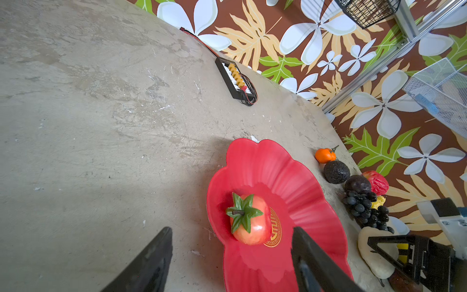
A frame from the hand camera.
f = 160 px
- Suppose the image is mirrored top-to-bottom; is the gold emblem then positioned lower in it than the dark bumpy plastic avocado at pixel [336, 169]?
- no
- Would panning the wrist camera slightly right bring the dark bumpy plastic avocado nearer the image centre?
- yes
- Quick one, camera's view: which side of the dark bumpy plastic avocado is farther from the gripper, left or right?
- right
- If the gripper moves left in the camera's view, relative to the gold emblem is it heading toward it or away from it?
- away from it
